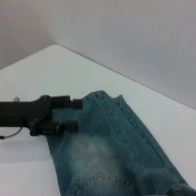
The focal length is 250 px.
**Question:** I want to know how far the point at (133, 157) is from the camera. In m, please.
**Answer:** 0.441 m

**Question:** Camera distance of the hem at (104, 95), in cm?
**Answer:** 59.2 cm

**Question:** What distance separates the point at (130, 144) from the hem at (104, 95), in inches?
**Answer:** 6.5 in

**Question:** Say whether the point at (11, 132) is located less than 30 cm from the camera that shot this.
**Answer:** Nope

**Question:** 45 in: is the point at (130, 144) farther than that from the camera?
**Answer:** Nope

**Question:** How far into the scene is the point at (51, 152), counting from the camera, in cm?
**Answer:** 50.1 cm

